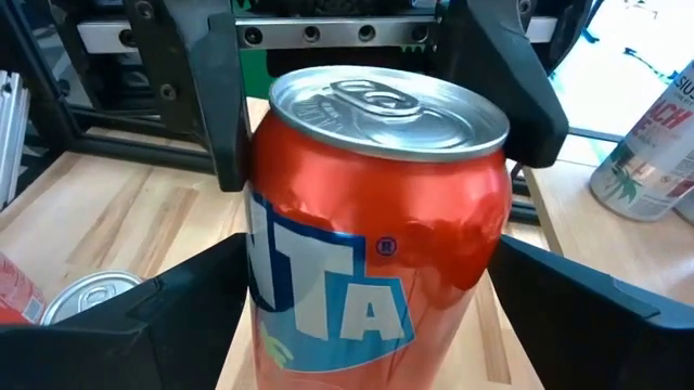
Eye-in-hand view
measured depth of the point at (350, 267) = 2.7 in.
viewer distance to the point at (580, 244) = 9.9 in.
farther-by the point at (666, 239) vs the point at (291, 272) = 7.4 in.
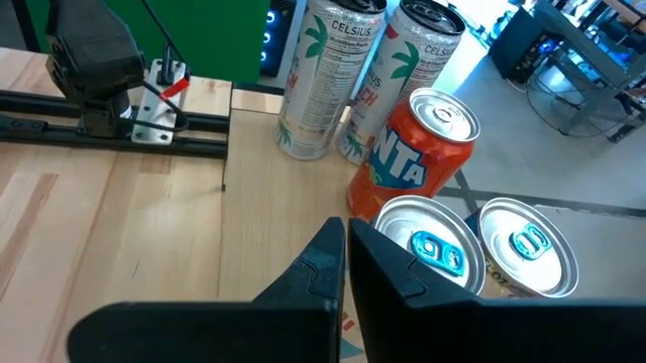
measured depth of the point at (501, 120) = 97.3 in.
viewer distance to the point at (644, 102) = 107.2 in.
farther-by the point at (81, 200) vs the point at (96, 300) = 2.3 in.
